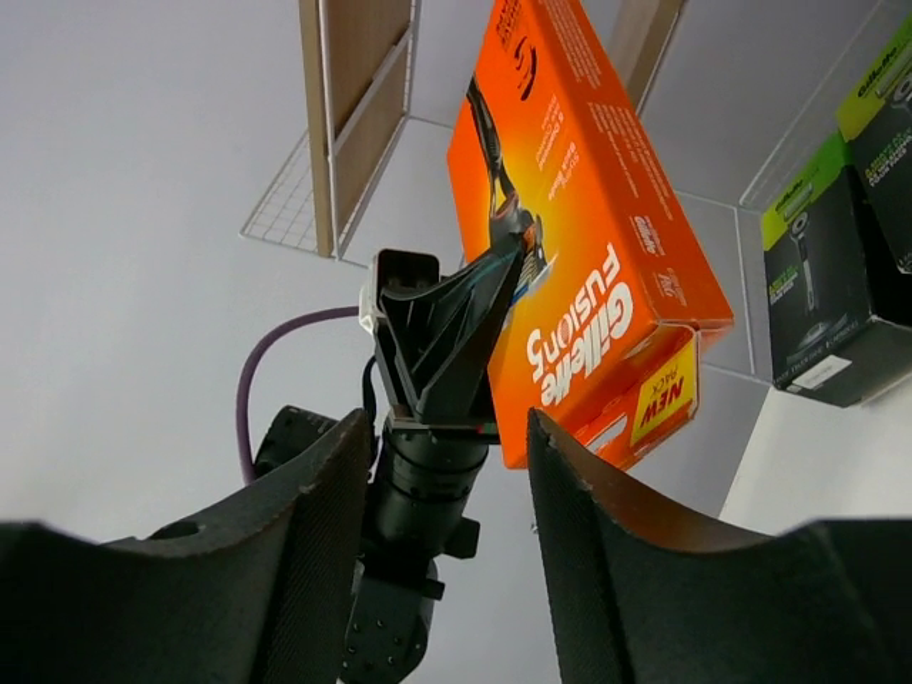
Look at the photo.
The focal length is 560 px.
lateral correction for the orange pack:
Right by 4.5 cm
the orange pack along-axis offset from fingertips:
2.0 cm
